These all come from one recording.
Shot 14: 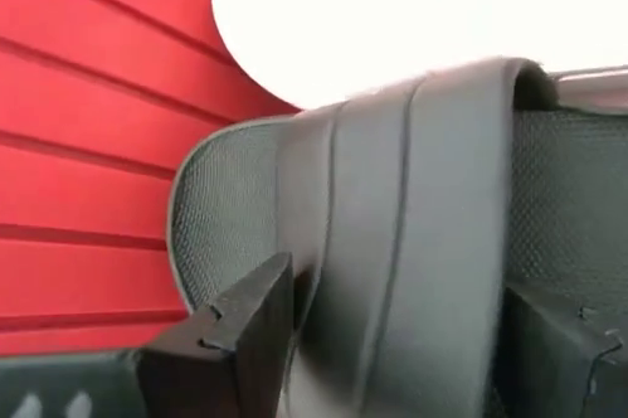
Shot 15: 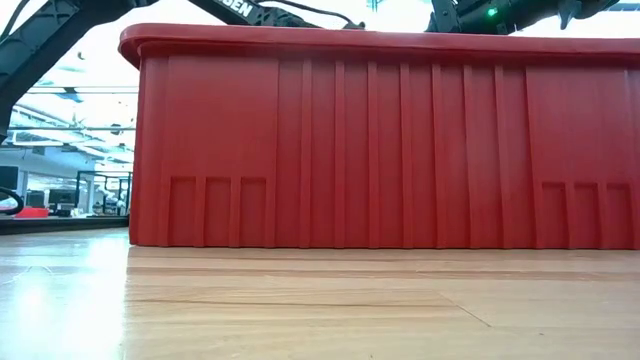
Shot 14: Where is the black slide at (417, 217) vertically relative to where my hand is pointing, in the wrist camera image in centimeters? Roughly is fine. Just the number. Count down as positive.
-2
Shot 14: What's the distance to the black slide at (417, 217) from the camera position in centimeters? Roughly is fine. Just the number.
9
